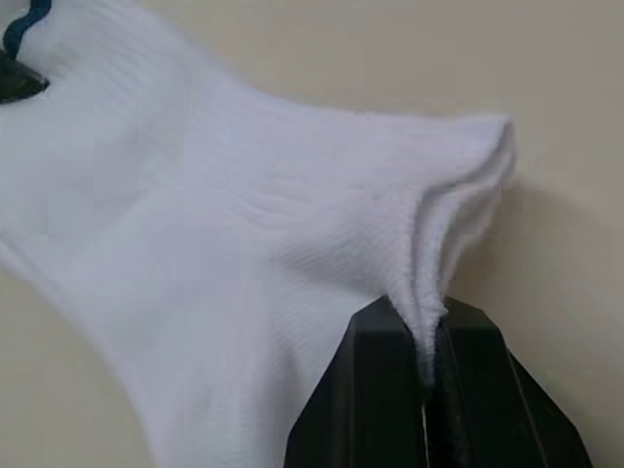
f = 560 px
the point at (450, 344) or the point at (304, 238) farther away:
The point at (304, 238)
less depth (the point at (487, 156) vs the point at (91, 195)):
The point at (487, 156)
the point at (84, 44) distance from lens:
19 centimeters
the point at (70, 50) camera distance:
19 centimeters
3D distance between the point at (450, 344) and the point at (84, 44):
17 centimeters
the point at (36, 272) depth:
17 centimeters
